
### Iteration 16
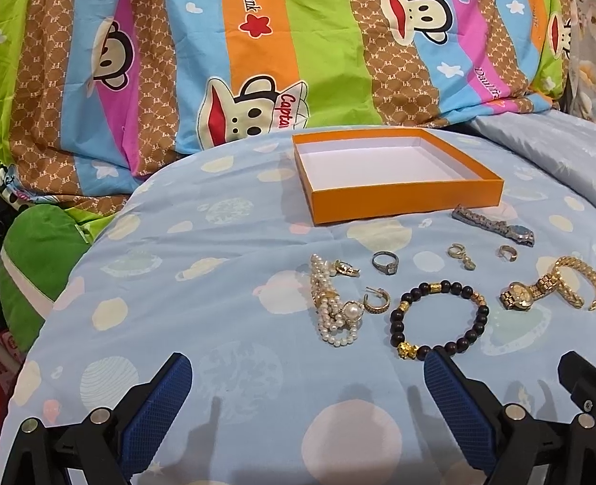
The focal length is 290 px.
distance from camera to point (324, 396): 5.3 inches.

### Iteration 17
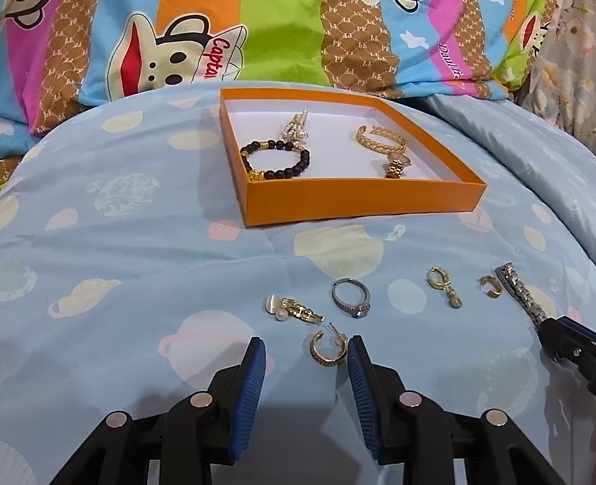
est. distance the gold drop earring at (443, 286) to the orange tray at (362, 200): 3.0 inches.

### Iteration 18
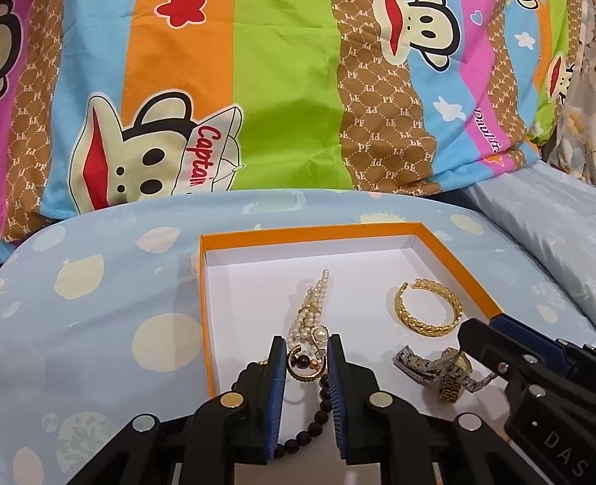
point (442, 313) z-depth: 8.4 inches.
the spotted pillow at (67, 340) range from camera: 5.9 inches.
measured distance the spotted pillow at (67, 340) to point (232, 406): 6.6 inches.
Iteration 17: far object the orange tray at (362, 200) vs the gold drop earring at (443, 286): The orange tray.
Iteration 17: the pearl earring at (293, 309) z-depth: 5.5 inches.
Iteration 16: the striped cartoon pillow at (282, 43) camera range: 19.6 inches.
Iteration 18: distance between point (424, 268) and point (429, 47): 16.5 inches.
